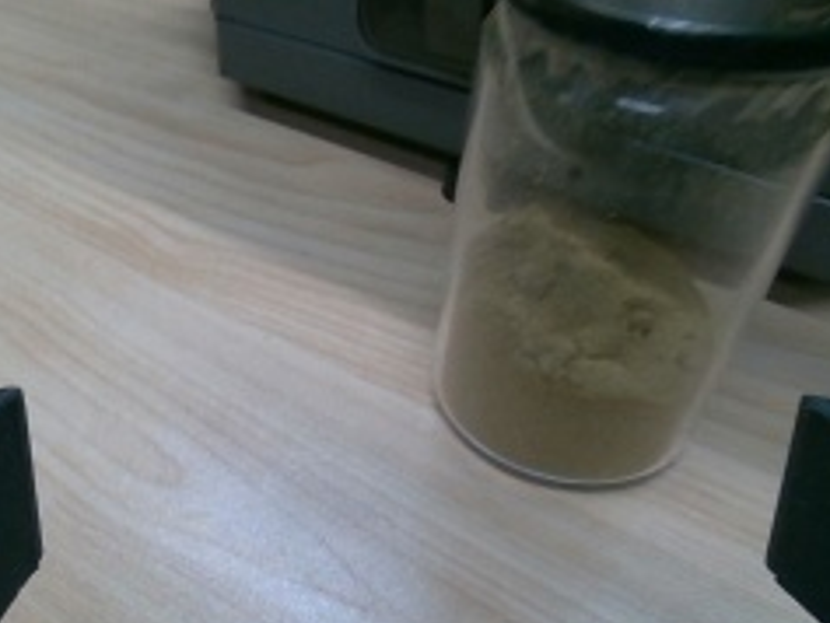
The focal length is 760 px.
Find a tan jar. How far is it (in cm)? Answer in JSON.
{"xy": [611, 274], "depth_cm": 16.6}
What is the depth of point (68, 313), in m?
0.26
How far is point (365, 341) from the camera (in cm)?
26.0
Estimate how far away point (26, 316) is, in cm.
26.1
